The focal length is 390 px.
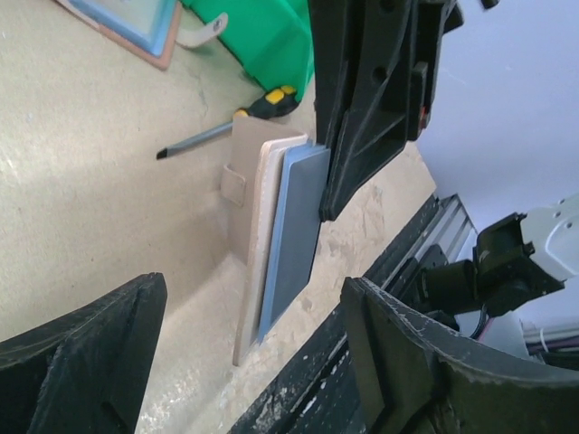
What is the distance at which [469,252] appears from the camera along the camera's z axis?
680mm

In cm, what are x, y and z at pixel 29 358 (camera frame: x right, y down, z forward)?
(-4.7, 2.6, 6.8)

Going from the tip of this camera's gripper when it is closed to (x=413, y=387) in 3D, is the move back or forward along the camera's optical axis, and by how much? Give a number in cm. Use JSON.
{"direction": "back", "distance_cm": 6.9}

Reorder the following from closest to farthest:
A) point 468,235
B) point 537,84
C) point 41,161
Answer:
1. point 41,161
2. point 537,84
3. point 468,235

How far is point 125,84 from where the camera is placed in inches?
11.52

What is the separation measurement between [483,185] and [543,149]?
0.11m

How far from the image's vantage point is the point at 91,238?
234mm

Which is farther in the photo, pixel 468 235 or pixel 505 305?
pixel 468 235

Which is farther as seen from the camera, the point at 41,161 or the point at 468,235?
the point at 468,235

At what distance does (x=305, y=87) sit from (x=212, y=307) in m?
0.25

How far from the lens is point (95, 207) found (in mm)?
243

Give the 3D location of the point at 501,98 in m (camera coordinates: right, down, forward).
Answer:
(0.346, -0.194, 0.646)

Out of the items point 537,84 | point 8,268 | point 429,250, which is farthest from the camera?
point 537,84

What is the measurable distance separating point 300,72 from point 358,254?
0.21m

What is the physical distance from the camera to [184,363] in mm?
249

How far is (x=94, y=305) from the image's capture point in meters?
0.10

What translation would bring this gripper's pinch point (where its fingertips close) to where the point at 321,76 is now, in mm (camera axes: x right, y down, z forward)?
(32, -103, 69)

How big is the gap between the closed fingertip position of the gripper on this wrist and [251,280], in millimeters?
17

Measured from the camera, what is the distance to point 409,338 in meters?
0.09

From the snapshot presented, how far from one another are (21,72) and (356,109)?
211mm

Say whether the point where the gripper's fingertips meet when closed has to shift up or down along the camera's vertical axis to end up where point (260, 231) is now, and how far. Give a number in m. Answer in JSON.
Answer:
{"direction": "up", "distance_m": 0.019}

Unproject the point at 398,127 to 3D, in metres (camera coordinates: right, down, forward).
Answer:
(0.068, -0.056, 0.246)

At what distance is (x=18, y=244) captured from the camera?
0.670 feet

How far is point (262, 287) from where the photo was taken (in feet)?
0.57

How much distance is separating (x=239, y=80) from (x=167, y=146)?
0.447 feet

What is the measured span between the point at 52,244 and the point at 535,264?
0.41 meters

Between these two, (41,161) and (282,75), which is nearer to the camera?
(41,161)
